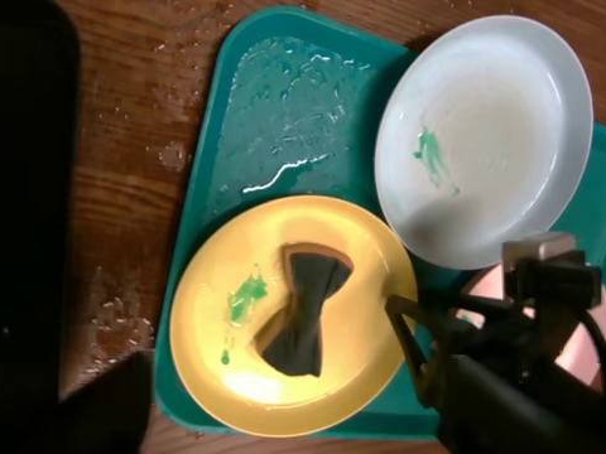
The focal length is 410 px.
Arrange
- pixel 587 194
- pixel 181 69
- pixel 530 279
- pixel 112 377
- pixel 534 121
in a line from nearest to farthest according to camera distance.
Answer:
pixel 112 377 → pixel 530 279 → pixel 181 69 → pixel 534 121 → pixel 587 194

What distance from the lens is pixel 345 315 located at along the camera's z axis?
1.075ft

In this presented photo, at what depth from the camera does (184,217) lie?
266mm

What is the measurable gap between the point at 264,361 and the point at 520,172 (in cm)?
25.8

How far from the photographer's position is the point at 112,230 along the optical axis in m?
0.27

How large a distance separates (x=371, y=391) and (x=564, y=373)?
0.471 feet

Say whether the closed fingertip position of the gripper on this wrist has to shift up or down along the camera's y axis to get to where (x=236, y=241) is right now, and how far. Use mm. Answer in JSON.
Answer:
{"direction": "up", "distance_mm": 24}

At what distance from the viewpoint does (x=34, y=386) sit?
10.63 inches

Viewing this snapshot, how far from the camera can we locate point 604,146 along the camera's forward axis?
1.210 feet

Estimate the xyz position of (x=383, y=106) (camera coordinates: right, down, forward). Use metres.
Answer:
(0.059, -0.089, 0.305)

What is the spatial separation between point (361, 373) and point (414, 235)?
4.86 inches

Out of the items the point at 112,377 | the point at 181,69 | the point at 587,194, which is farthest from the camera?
the point at 587,194

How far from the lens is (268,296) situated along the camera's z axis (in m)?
0.31

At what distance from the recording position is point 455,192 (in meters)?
0.33

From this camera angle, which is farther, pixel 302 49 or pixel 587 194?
pixel 587 194

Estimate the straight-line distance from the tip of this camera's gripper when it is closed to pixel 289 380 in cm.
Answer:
24.6

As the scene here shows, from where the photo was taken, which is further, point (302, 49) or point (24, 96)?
point (302, 49)

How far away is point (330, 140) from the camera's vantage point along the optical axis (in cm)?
29.9

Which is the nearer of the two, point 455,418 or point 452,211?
point 455,418

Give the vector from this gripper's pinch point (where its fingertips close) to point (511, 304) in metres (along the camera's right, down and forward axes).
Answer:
(0.127, 0.013, 0.151)

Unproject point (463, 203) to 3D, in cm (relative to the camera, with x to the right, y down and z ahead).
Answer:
(13.1, -1.9, 33.4)

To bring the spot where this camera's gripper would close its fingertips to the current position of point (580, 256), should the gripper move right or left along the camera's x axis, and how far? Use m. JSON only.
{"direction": "right", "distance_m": 0.161}

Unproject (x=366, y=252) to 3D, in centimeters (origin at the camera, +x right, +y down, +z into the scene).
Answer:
(4.9, 2.0, 31.9)

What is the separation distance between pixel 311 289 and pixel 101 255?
146 mm

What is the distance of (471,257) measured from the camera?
0.34 meters

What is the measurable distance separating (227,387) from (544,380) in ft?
0.70

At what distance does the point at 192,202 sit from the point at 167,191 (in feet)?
0.07
